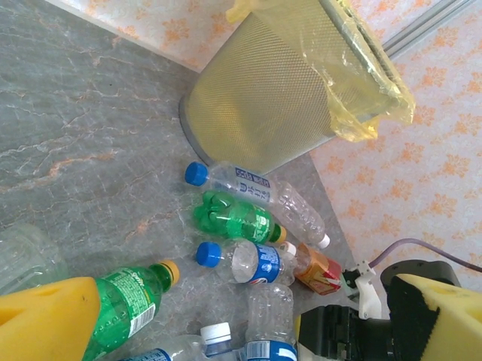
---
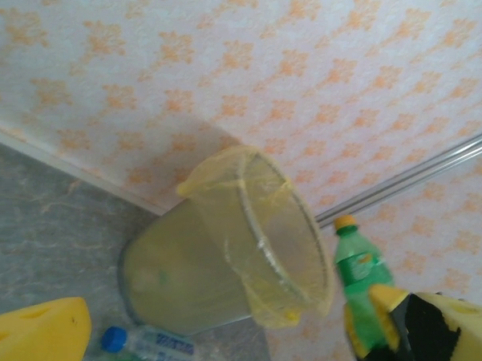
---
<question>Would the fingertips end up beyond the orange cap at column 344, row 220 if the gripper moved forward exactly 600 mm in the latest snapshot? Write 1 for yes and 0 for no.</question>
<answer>1</answer>
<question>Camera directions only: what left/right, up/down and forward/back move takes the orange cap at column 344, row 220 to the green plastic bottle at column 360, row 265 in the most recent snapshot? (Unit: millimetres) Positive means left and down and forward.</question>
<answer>(-5, 48, -45)</answer>
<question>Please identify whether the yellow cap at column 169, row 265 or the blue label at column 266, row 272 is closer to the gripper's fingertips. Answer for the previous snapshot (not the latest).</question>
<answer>yellow cap</answer>
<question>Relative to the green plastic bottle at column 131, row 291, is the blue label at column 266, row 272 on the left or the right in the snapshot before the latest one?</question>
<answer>right</answer>
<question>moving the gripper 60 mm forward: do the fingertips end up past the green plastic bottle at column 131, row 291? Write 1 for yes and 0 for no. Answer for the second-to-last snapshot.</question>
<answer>0</answer>
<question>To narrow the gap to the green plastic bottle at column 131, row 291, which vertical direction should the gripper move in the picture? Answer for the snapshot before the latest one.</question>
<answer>down</answer>
